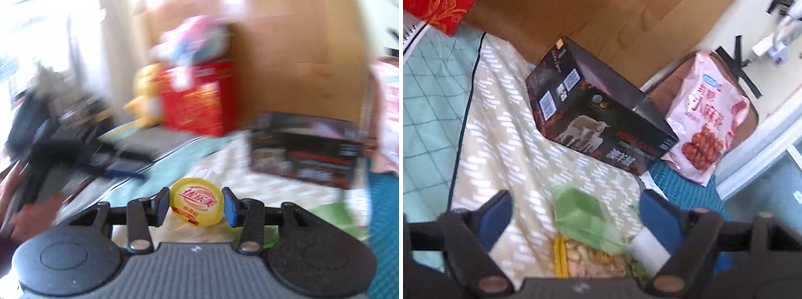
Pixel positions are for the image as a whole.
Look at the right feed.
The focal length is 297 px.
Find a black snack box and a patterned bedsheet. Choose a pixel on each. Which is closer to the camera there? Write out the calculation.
Black snack box: pixel (597, 111), depth ~ 33.7 cm
Patterned bedsheet: pixel (502, 131), depth ~ 28.9 cm
Depths: 28.9 < 33.7
Closer: patterned bedsheet
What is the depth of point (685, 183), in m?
0.561
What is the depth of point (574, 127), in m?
0.342
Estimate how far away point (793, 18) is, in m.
0.430
